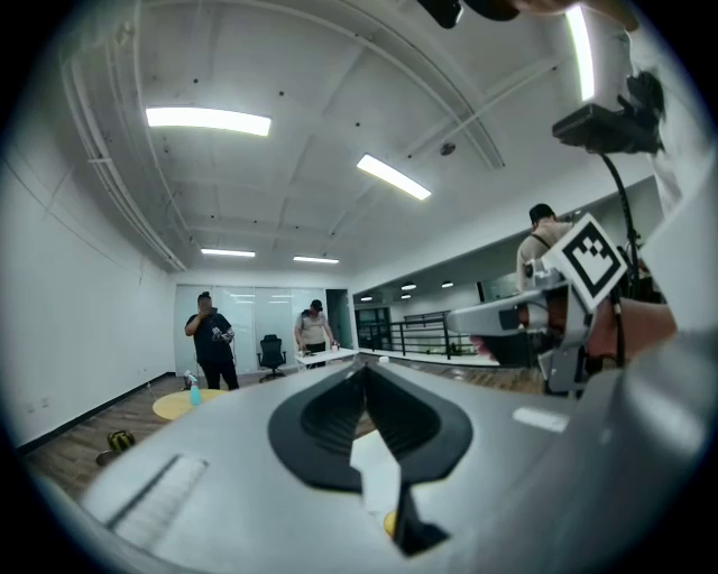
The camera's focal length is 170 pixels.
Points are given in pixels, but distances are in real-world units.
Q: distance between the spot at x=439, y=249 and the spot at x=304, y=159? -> roughly 300 centimetres
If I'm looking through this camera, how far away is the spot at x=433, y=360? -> Estimated at 323 centimetres.
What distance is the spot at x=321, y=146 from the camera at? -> The spot at x=321, y=146 sits about 211 centimetres away.
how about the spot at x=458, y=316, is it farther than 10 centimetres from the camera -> Yes
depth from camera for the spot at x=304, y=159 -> Somewhere near 230 centimetres.
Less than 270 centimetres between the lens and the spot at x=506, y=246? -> No
